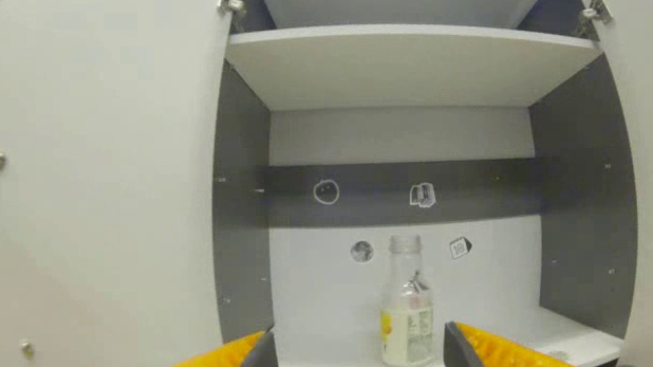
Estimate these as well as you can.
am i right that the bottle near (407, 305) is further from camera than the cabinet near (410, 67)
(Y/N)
N
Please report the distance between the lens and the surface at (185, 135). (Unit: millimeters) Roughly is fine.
Approx. 284 millimeters
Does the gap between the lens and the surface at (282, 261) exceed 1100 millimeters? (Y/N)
N
